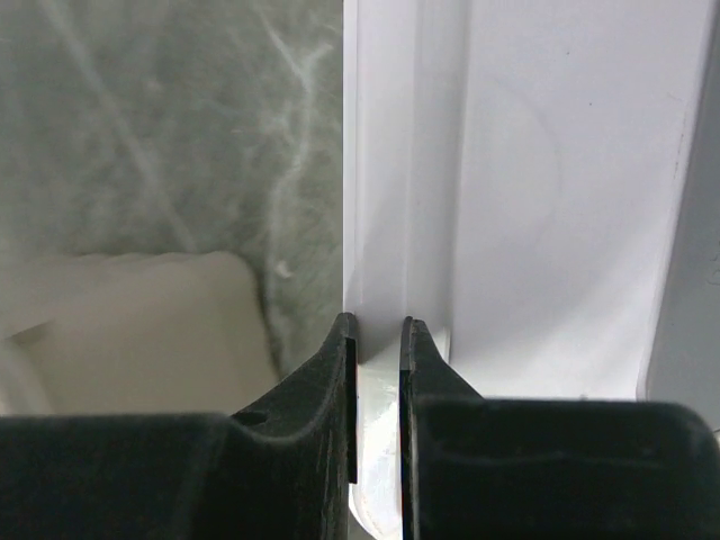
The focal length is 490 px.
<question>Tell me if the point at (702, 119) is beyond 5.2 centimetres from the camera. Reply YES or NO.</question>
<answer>YES.</answer>
